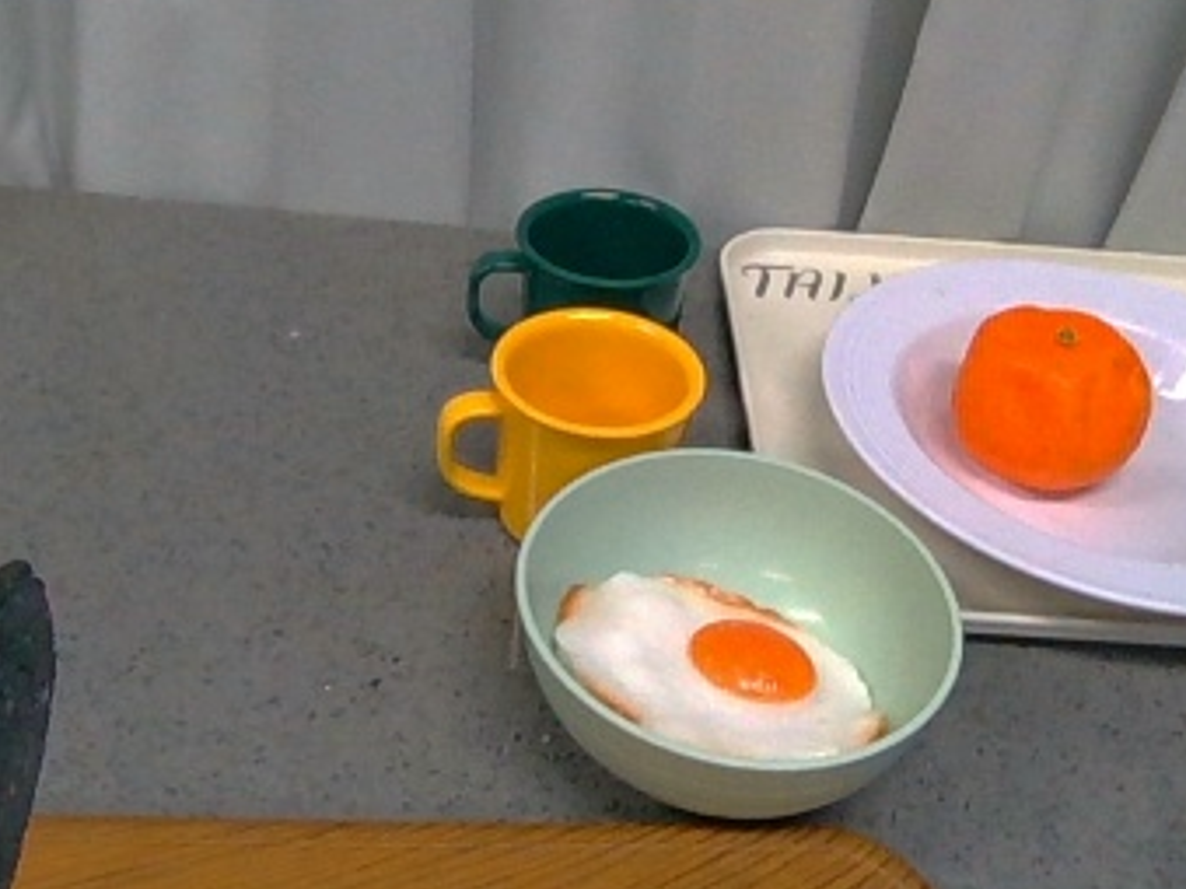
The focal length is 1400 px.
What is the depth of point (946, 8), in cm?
62.8
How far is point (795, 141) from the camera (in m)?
0.678
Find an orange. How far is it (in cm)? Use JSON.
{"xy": [1051, 400], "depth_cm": 52.8}
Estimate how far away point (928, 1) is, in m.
0.648
